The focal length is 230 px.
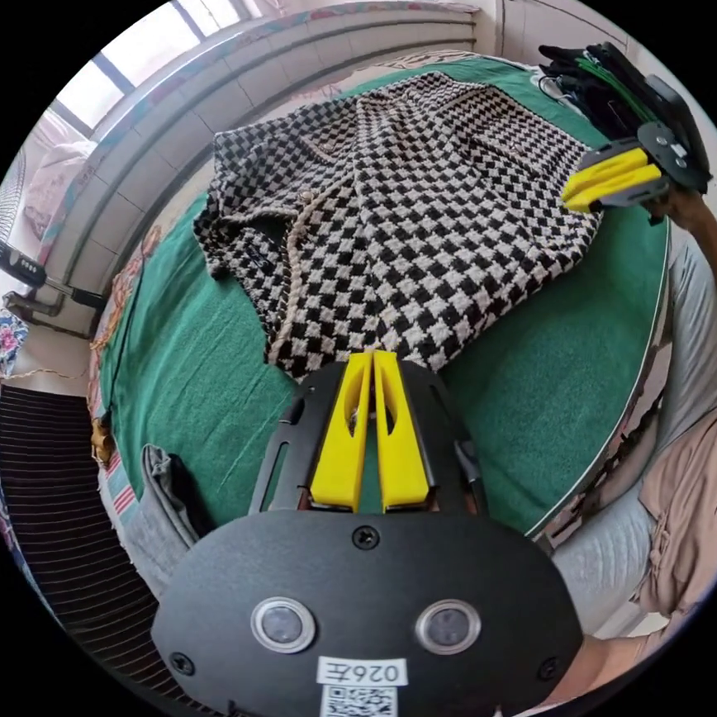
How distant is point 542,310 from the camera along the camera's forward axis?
9.06 inches

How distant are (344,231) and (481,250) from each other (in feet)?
0.59

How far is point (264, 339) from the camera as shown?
316 mm

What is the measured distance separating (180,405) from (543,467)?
1.858ft

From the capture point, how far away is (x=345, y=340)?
0.28 meters

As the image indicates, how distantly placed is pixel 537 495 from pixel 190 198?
0.99 meters

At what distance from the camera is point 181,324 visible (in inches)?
15.17

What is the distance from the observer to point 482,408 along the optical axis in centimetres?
23.2

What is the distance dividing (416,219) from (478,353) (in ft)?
0.60

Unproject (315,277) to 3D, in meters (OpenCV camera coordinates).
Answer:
(-0.057, -0.106, 0.292)

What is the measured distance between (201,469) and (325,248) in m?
0.41

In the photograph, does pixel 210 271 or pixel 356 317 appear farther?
pixel 210 271

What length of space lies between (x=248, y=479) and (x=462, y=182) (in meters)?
0.54

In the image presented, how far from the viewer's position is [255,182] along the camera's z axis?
0.34m

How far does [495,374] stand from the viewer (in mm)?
234

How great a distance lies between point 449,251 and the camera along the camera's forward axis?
23.9 centimetres

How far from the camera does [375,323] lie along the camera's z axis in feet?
0.89

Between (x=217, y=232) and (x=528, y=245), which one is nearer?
(x=528, y=245)

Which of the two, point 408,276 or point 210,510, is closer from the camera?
point 408,276

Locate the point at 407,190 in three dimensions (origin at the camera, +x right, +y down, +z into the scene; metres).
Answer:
(0.065, -0.234, 0.269)

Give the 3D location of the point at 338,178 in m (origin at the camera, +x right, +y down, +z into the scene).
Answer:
(-0.036, -0.282, 0.303)
